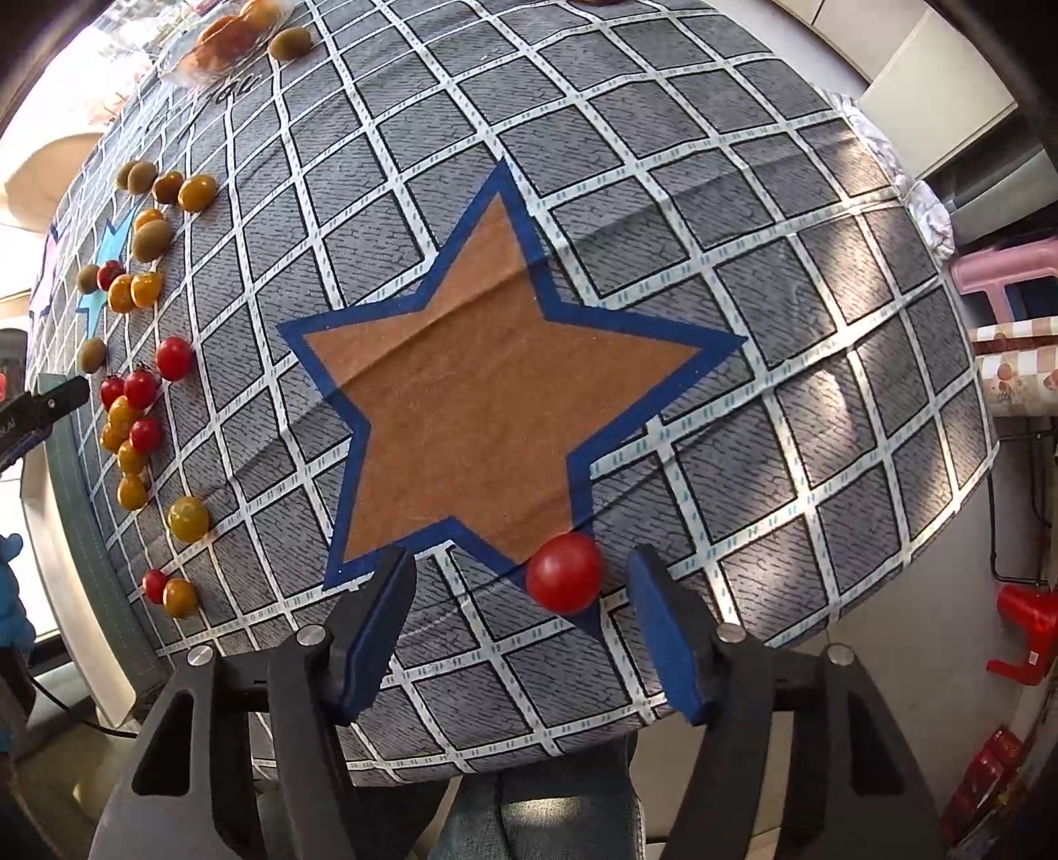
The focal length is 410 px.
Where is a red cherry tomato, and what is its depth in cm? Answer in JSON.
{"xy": [563, 577], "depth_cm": 11.1}
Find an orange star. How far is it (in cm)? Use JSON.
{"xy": [479, 392], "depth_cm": 12.6}
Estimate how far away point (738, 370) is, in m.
0.11
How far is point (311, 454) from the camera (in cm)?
13.8
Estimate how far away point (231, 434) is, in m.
0.14
